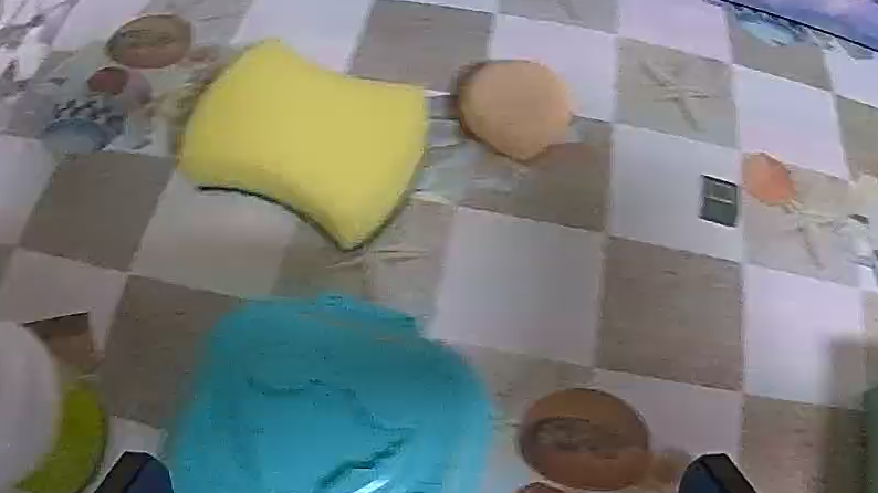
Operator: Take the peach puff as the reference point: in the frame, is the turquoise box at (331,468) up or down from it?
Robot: Down.
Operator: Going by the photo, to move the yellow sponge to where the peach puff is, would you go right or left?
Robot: Right.
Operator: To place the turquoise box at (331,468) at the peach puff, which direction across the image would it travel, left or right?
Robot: Right.
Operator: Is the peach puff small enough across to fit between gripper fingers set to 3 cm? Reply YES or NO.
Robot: NO.
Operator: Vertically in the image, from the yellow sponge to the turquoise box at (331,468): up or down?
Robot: Down.
